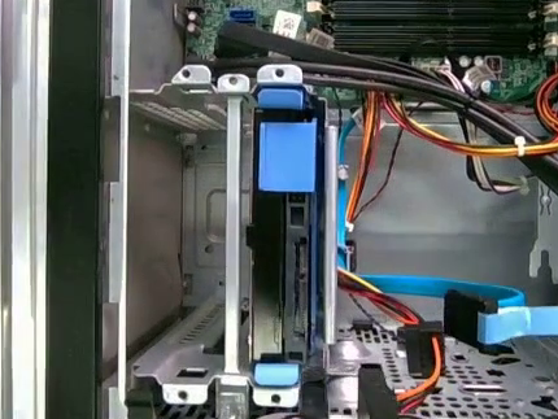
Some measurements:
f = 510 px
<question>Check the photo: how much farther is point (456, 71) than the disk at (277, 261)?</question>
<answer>Around 11.2 centimetres</answer>
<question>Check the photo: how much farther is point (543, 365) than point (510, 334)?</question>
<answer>Around 12.6 centimetres</answer>
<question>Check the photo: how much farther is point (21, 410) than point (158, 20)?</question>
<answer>Around 8.4 centimetres</answer>
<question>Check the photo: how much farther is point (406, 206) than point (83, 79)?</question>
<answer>Around 15.9 centimetres</answer>
